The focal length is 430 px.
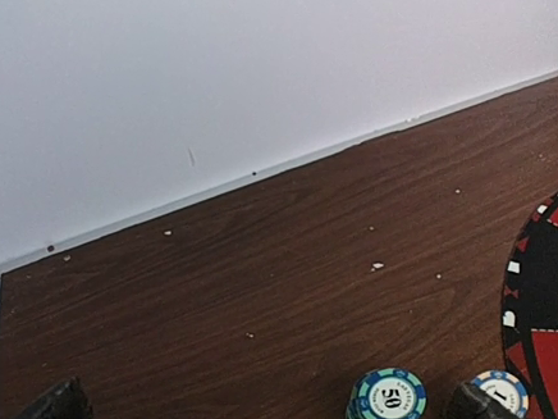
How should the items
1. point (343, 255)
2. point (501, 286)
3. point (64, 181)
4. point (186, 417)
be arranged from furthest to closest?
point (64, 181) > point (343, 255) > point (501, 286) > point (186, 417)

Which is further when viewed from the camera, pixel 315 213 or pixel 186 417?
pixel 315 213

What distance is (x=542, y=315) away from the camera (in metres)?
0.302

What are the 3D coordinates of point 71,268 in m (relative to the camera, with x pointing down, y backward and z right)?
(0.063, -0.411, -0.216)

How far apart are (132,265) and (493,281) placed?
1.102 ft

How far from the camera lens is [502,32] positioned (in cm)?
55.9

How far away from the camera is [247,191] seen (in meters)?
0.476

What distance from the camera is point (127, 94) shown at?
40.6 cm

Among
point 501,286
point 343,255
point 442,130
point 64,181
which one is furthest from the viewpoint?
point 442,130

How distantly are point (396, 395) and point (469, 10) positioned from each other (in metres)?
0.509

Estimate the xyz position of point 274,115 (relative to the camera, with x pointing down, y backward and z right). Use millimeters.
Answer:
(-108, -492, -5)

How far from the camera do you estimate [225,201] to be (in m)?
0.468

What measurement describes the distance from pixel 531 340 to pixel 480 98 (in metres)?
0.418

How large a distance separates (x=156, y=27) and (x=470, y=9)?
418mm

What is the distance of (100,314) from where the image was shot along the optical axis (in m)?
0.362

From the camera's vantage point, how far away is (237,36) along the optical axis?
0.418m

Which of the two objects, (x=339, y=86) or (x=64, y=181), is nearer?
(x=64, y=181)

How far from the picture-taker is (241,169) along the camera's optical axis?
51.6cm

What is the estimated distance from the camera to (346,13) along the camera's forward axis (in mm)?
449

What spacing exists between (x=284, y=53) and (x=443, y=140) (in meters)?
0.226

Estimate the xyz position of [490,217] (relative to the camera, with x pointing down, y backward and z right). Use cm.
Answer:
(0.9, -40.0, 21.3)

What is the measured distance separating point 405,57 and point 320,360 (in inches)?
15.43

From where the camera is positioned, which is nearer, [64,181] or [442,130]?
[64,181]
